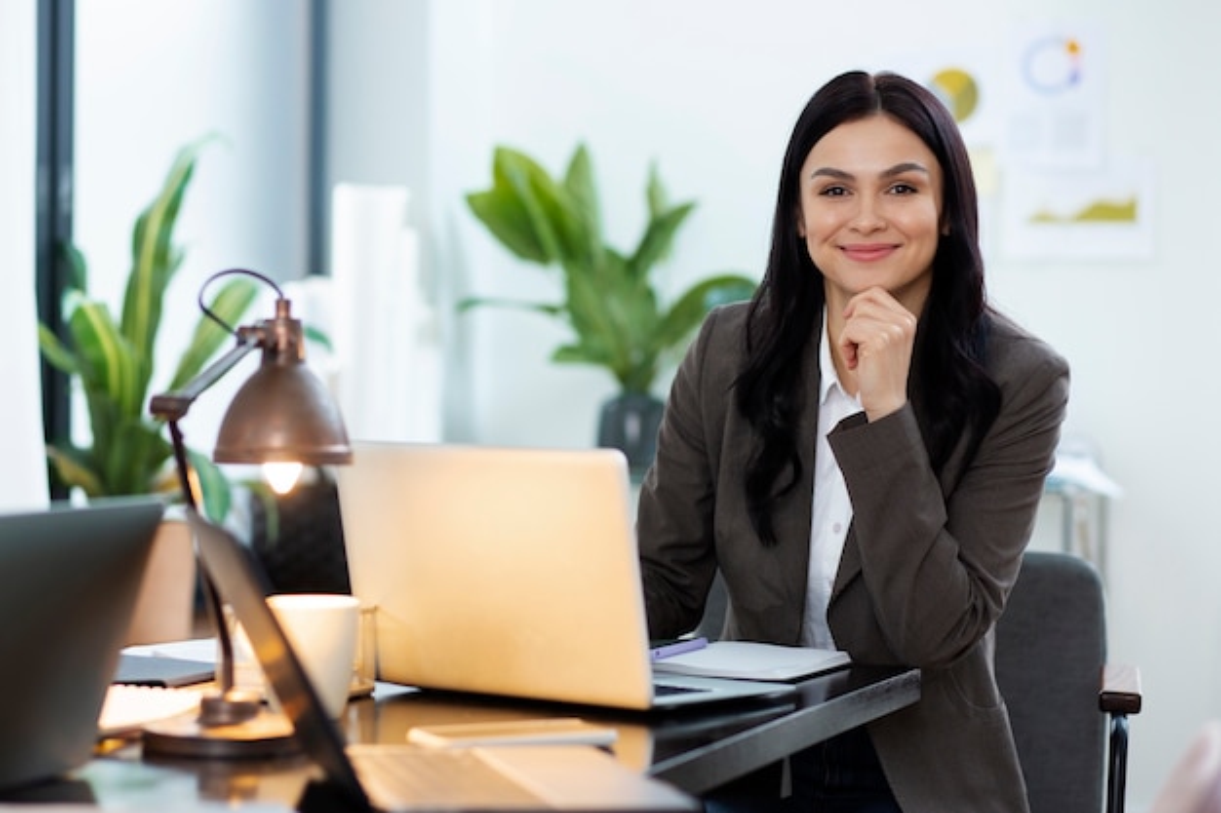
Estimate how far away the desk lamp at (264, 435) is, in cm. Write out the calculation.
Edge pixels: (249, 268), (243, 757)
Actual span: about 36.5 cm
Apparent span = sqrt((249 - 243)^2 + (757 - 268)^2) = 489 px
Focal length: about 2920 px
Distance from the camera = focal length * actual span / apparent span = 2920 * 36.5 / 489 = 218.0 cm
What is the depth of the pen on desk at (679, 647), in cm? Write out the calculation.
Edge pixels: (650, 655), (708, 640)
Actual span: about 5.2 cm
Apparent span = sqrt((708 - 650)^2 + (655 - 640)^2) = 60 px
Distance from the camera = focal length * actual span / apparent span = 2920 * 5.2 / 60 = 253.1 cm
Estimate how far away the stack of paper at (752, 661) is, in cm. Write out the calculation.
Edge pixels: (652, 662), (850, 659)
Actual span: about 16.7 cm
Apparent span = sqrt((850 - 652)^2 + (662 - 659)^2) = 198 px
Distance from the camera = focal length * actual span / apparent span = 2920 * 16.7 / 198 = 246.3 cm
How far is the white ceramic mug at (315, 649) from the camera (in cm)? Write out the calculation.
Edge pixels: (271, 595), (339, 718)
Actual span: about 10.8 cm
Apparent span = sqrt((339 - 271)^2 + (718 - 595)^2) = 141 px
Distance from the camera = focal length * actual span / apparent span = 2920 * 10.8 / 141 = 223.7 cm
